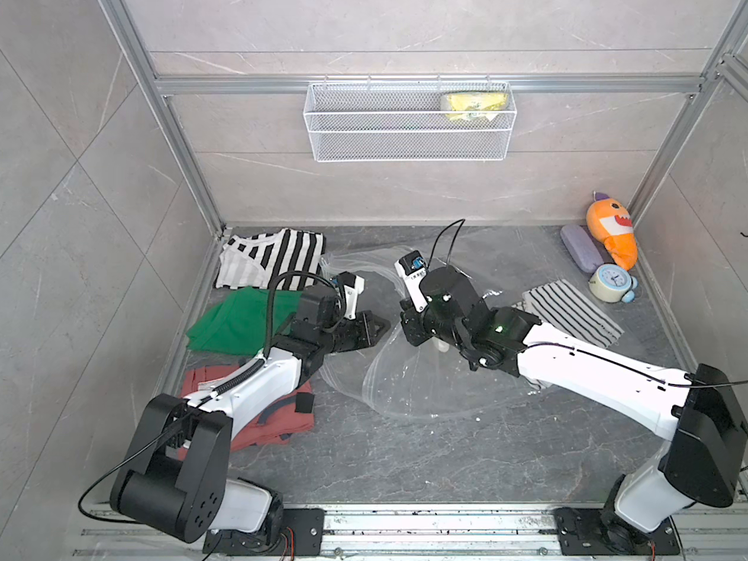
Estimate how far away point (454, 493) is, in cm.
79.2
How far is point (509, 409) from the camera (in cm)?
89.2
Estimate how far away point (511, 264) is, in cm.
113.2
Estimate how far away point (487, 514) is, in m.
0.781
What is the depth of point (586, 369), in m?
0.500
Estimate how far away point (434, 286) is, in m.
0.593
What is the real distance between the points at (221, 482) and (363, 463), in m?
0.416
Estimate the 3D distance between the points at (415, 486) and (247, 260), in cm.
69.2
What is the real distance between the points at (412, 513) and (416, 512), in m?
0.007
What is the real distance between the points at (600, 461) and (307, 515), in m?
0.559
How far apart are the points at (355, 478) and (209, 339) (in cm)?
45.0
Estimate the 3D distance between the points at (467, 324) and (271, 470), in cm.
51.7
